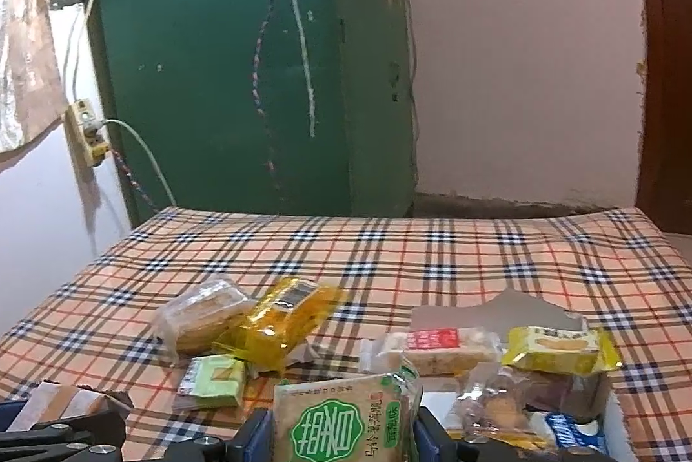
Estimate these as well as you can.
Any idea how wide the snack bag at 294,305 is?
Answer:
about 5.0 centimetres
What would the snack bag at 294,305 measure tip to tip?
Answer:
about 9.2 centimetres
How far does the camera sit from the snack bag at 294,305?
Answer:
about 39.4 centimetres
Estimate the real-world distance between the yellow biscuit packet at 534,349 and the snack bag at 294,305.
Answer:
about 19.4 centimetres
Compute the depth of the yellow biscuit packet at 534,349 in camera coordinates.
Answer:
about 32.6 centimetres
